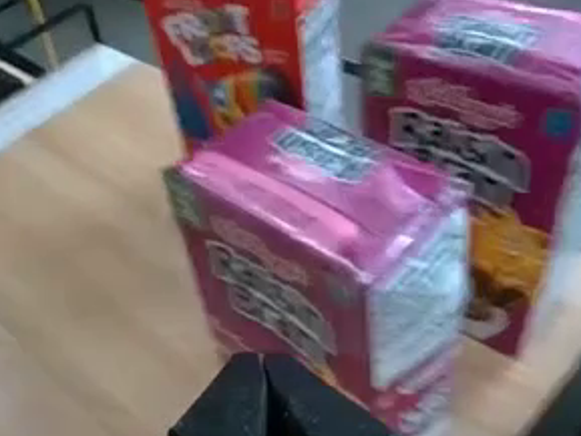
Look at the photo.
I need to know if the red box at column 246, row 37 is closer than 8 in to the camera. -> no
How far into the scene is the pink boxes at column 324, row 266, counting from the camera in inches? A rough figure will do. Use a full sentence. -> Judging by eye, the pink boxes at column 324, row 266 are 6 in from the camera.
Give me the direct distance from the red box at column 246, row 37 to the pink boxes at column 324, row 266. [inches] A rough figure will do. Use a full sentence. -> The Euclidean distance from the red box at column 246, row 37 to the pink boxes at column 324, row 266 measures 6 in.
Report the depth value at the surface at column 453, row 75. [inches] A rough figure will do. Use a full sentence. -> The range from the camera to the surface at column 453, row 75 is 8 in.
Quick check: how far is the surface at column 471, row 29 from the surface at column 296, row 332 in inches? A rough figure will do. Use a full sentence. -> The straight-line distance between the surface at column 471, row 29 and the surface at column 296, row 332 is 4 in.
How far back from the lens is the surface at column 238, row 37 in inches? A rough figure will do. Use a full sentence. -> In this image, the depth of the surface at column 238, row 37 is roughly 11 in.
